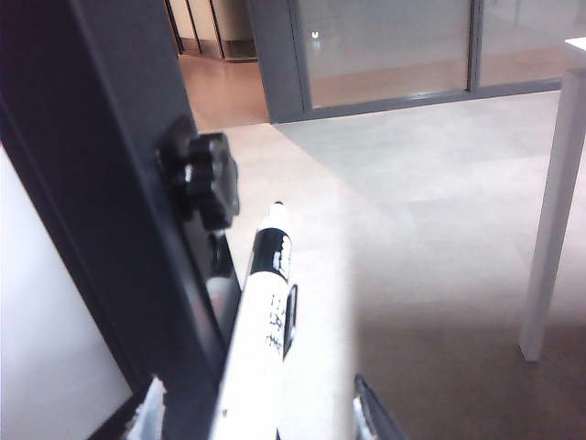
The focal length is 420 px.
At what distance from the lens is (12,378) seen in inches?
5.36

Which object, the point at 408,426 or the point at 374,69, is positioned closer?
the point at 408,426

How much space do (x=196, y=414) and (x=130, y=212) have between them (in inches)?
2.61

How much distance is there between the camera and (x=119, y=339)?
0.105 metres

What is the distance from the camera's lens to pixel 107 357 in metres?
0.134

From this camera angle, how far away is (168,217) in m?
0.091

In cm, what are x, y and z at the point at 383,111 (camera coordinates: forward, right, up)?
(293.0, 59.7, 75.4)

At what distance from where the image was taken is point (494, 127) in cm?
242.8

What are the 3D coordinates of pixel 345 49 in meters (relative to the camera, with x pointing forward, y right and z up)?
(2.731, 0.310, 1.102)

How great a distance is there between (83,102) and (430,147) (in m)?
2.407

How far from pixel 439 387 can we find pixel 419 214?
2.718 ft

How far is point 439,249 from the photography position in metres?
1.536

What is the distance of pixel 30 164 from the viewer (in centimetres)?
8.2

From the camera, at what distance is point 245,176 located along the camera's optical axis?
2.323 meters

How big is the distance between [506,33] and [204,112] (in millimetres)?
2154

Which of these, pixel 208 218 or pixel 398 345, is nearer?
pixel 208 218

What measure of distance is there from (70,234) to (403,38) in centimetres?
293.3

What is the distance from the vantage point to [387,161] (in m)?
2.235

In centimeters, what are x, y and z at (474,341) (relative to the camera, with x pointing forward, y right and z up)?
(117.3, 49.5, -34.4)

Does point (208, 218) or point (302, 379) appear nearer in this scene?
point (208, 218)

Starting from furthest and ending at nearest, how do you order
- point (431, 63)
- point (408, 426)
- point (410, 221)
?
point (431, 63)
point (410, 221)
point (408, 426)

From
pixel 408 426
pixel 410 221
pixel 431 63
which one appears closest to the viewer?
pixel 408 426

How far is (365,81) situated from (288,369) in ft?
7.188
